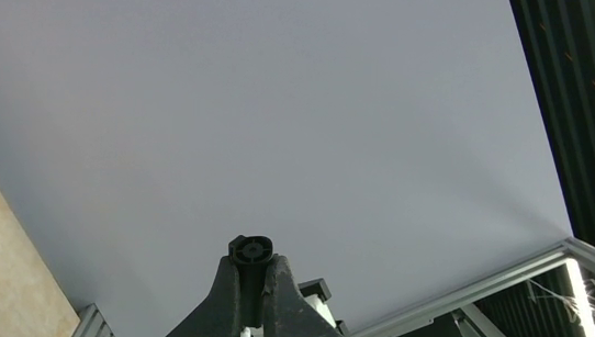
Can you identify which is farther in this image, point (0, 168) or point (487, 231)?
point (487, 231)

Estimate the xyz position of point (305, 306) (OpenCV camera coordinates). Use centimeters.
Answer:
(0.2, 2.9, 9.8)

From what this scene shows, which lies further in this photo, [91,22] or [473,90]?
[473,90]

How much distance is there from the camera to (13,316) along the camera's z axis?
657 millimetres

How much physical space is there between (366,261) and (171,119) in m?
0.468

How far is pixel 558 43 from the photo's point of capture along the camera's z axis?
2.511 m

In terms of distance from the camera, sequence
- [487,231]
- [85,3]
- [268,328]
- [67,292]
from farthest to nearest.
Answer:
[487,231] > [67,292] > [85,3] > [268,328]

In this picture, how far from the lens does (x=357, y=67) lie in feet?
2.854

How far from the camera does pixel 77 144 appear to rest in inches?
32.81

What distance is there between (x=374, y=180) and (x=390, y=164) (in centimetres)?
4.2

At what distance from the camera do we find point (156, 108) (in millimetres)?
842

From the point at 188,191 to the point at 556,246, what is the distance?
74.5 centimetres

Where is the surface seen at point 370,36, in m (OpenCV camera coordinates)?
(0.125, -0.229, 0.861)

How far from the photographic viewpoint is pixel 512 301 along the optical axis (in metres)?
4.183

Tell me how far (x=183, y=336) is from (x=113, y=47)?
826 millimetres

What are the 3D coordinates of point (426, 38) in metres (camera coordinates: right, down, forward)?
(0.224, -0.226, 0.872)

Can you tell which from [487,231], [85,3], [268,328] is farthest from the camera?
[487,231]

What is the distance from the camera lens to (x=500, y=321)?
176.55 inches

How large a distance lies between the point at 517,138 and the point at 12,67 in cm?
92.3

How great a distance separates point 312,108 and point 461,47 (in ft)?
0.928

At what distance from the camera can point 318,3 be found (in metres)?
0.840

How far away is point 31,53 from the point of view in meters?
0.794

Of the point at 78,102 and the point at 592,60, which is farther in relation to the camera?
the point at 592,60
